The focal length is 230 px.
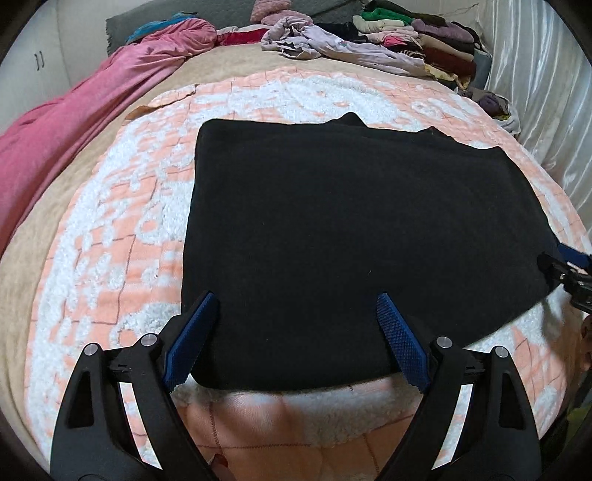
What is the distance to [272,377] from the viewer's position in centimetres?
9.2

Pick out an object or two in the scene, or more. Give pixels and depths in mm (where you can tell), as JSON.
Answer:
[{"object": "lilac crumpled garment", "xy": [326, 40], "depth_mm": 603}, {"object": "white curtain", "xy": [547, 92]}, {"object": "black garment", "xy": [352, 241], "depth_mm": 129}, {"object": "peach-and-white blanket", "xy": [110, 259], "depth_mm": 142}, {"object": "pink duvet", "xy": [74, 122]}]

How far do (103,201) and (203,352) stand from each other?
20.8cm

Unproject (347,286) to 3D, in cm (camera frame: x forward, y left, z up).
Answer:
(11.4, -2.7, -2.6)

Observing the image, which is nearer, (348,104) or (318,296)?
(318,296)

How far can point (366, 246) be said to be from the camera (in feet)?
0.415

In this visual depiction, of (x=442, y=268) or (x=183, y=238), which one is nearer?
(x=442, y=268)

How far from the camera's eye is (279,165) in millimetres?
162

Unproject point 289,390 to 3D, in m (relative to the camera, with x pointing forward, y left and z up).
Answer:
(0.098, 0.003, -0.080)

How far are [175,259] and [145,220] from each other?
0.059 m

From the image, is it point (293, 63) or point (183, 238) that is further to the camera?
point (293, 63)

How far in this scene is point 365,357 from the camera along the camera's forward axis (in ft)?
0.311

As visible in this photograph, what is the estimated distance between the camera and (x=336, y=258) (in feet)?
0.403

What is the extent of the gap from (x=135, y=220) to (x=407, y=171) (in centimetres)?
24.1

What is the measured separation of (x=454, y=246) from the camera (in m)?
0.128

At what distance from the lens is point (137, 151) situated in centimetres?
23.9

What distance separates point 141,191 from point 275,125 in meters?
0.148

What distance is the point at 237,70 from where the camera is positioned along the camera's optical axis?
0.503 meters
